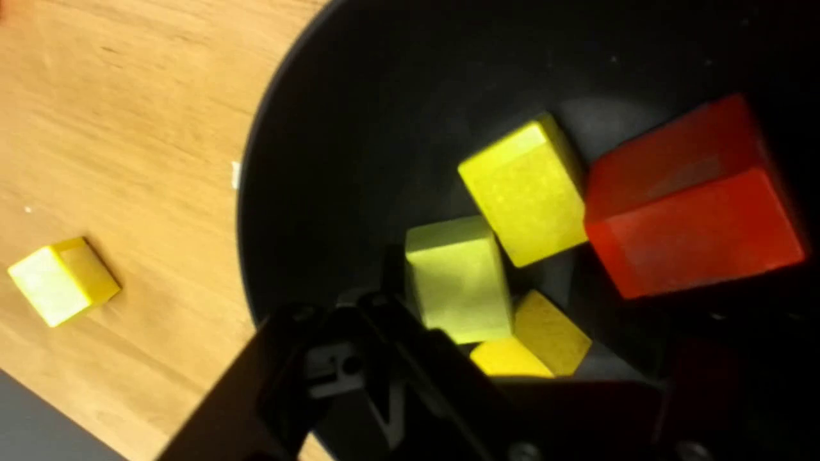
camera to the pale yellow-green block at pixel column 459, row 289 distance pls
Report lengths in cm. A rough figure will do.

15

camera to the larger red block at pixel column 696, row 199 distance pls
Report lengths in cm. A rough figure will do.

10

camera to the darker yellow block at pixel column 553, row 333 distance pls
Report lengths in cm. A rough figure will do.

16

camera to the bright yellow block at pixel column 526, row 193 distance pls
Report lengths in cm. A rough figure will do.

14

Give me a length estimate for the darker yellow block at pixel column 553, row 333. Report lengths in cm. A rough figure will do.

3

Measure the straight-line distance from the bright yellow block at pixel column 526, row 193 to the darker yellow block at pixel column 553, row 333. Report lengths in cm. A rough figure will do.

6

